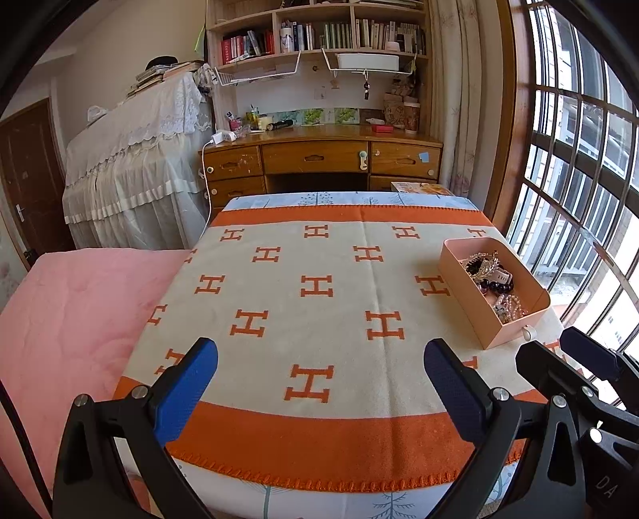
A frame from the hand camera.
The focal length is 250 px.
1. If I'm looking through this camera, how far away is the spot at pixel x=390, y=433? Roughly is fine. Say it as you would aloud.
Nineteen centimetres
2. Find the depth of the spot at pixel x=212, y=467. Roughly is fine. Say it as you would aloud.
Seventeen centimetres
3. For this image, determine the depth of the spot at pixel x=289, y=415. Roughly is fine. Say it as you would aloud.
Twenty-two centimetres
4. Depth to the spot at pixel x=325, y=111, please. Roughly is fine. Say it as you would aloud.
One hundred thirty-two centimetres
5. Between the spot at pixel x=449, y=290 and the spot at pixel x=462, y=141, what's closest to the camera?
The spot at pixel x=449, y=290
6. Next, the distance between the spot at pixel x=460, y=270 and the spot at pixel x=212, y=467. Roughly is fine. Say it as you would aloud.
Thirty-eight centimetres
